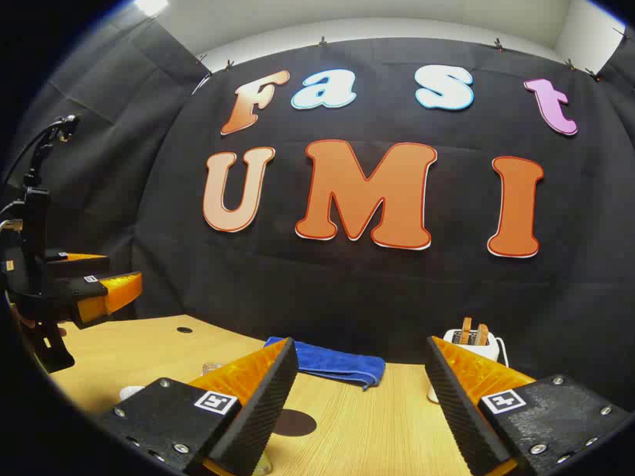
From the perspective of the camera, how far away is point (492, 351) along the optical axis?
1.104 ft

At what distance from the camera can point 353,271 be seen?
24.23 inches

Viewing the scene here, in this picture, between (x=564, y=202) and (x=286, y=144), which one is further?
(x=286, y=144)

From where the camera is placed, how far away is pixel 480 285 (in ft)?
1.65

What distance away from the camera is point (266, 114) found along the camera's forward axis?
0.80 metres

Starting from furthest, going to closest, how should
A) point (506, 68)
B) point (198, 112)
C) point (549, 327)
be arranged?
point (198, 112) → point (506, 68) → point (549, 327)

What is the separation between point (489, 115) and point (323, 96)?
556 mm

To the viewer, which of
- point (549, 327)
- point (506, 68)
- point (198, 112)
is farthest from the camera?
point (198, 112)

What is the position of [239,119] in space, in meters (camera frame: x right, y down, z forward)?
(-0.328, -0.519, 0.837)

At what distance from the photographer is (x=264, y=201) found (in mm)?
719

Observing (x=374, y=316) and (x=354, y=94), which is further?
(x=354, y=94)

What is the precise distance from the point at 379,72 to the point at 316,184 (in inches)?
21.52

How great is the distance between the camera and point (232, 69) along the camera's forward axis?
973 mm

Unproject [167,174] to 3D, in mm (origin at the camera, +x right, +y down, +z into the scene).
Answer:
(-660, -296, 897)

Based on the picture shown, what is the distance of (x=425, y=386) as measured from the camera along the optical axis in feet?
1.48

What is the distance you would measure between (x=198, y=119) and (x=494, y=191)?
118.7 centimetres

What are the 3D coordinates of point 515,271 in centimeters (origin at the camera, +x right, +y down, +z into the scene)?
(48.7, 10.1, 46.6)

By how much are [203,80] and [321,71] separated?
82.7 cm

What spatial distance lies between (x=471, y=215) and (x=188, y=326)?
937 mm

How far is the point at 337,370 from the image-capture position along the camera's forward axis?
0.52m

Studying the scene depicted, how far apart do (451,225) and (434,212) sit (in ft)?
0.19

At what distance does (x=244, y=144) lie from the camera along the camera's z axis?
2.605 feet

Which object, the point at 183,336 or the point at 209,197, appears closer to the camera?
the point at 183,336
